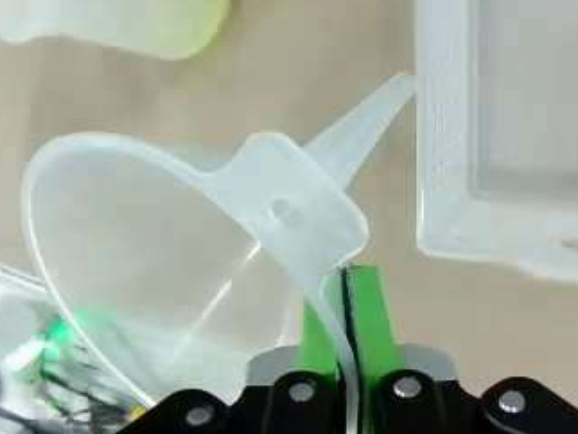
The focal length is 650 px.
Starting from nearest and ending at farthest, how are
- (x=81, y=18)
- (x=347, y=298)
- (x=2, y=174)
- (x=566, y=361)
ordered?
(x=347, y=298)
(x=81, y=18)
(x=566, y=361)
(x=2, y=174)

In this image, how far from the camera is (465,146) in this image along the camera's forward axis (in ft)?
1.346

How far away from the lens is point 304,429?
9.8cm

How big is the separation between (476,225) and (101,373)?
71.5 cm

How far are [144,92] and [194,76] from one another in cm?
5.7

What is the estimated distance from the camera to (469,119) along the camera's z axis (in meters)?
0.407

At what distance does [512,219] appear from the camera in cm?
40.2

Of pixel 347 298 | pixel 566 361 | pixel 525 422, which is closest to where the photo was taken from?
pixel 525 422

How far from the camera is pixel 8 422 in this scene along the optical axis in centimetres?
107.9

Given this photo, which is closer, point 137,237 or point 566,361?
point 137,237

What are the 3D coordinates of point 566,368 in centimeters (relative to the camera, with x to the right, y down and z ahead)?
(19.5, 11.2, 42.8)

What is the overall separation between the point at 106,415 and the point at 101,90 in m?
0.560

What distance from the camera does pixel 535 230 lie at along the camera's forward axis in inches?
15.02

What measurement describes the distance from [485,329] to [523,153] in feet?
0.435

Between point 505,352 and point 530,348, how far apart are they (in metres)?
0.019

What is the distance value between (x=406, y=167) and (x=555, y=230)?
0.112m

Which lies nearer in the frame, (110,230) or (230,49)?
(110,230)

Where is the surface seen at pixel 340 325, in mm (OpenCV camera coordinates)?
(10, 21, 123)

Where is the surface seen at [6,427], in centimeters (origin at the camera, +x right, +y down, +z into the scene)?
(-51.6, 39.5, 107.6)

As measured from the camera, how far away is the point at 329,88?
451 mm

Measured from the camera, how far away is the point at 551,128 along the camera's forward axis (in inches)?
15.10

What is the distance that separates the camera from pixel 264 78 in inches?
18.64

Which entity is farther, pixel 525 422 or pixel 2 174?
pixel 2 174
